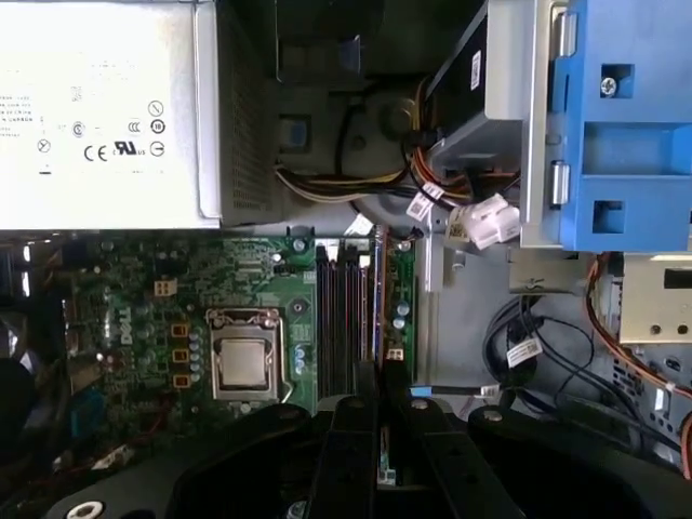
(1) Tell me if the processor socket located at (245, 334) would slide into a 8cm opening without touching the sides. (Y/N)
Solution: Y
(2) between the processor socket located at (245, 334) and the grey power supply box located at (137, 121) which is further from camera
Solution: Farther: the processor socket
